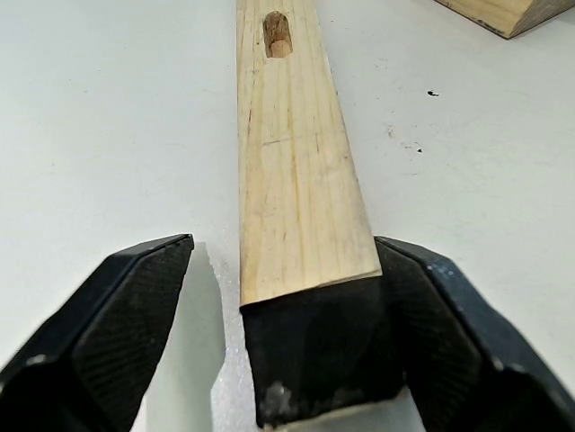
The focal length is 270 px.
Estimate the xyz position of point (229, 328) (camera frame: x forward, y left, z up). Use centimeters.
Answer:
(9.5, 2.0, -3.5)

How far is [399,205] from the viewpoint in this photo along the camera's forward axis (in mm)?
113

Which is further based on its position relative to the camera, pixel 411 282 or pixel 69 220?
pixel 69 220

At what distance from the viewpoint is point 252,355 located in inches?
2.74

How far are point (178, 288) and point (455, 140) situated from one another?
0.134m

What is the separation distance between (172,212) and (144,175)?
2.7 cm

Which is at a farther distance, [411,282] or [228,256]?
[228,256]

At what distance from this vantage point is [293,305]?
0.238 feet

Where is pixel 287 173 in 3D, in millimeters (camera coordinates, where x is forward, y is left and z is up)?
(93, 0, 20)

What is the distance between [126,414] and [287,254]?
0.176 ft

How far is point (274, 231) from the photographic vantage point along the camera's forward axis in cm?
8.4

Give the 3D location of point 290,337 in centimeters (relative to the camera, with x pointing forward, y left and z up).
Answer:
(7.0, -0.1, -2.7)

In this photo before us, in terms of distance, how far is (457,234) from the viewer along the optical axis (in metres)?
0.107

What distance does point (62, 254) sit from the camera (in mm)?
113

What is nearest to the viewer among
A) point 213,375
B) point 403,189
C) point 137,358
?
point 137,358

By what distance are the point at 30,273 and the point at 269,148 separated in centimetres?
10.8

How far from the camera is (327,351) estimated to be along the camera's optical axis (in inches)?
2.69

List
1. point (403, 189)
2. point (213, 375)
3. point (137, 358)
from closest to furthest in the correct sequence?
1. point (137, 358)
2. point (213, 375)
3. point (403, 189)

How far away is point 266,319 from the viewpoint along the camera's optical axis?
7.2cm

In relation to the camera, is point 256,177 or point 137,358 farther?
point 256,177

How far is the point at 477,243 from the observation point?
10.5 cm

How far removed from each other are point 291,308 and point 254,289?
0.038ft

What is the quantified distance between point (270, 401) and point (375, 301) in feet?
0.124
